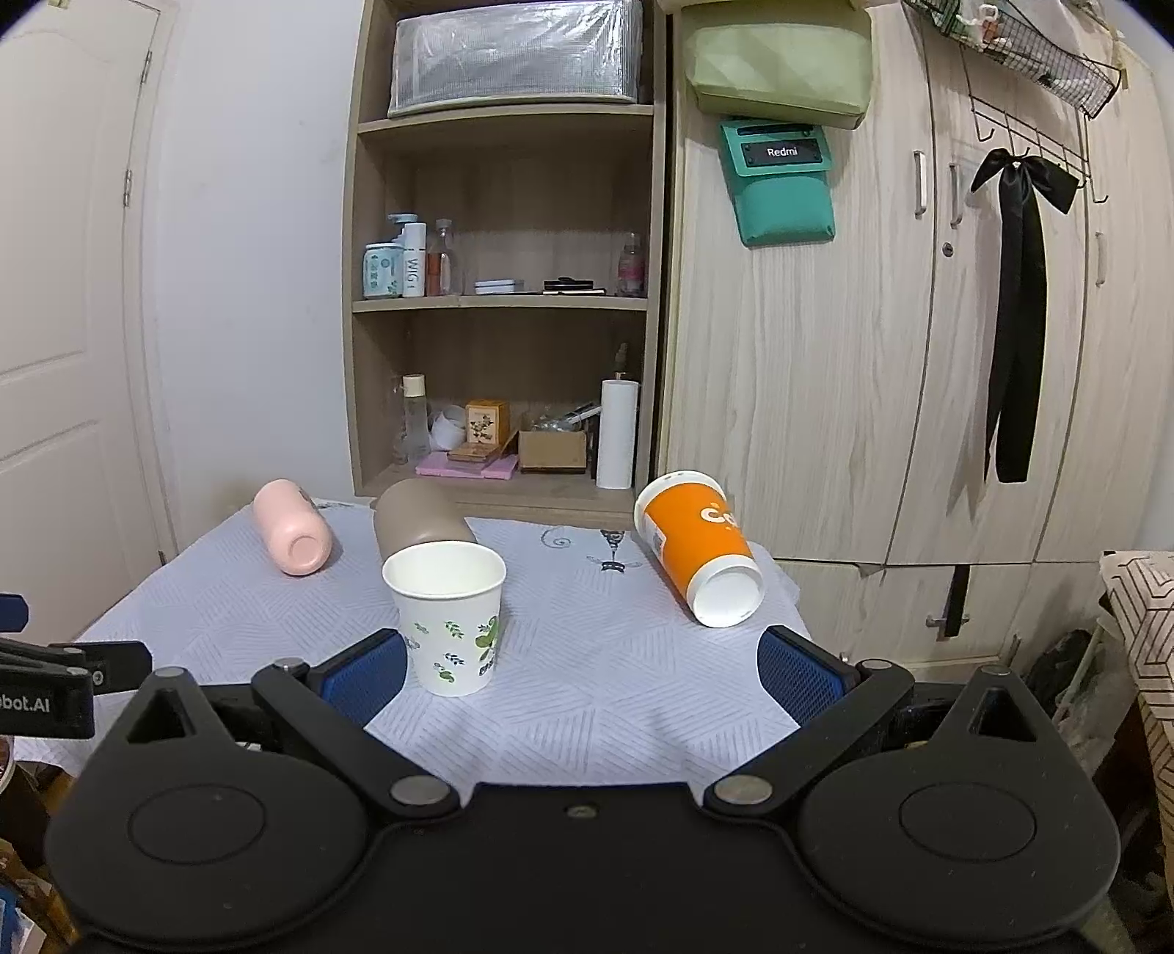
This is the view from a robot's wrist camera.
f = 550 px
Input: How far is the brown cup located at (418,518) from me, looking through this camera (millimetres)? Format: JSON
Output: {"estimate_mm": 406}
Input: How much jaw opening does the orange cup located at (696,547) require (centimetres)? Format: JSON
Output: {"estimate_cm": 7.1}
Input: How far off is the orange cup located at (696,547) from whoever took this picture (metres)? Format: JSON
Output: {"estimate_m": 0.415}
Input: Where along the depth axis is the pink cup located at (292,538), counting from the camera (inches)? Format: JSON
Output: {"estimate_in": 16.5}
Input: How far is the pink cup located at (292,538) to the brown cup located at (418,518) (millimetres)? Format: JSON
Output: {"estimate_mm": 123}
